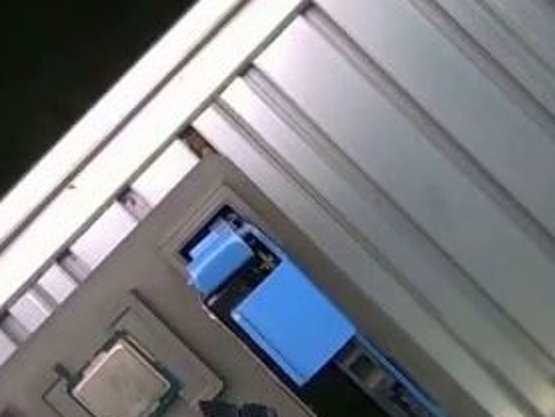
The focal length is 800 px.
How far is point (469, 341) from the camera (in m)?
0.358
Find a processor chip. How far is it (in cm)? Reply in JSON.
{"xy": [121, 385], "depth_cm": 34.1}
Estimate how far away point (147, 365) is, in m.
0.340
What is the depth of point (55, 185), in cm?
36.4
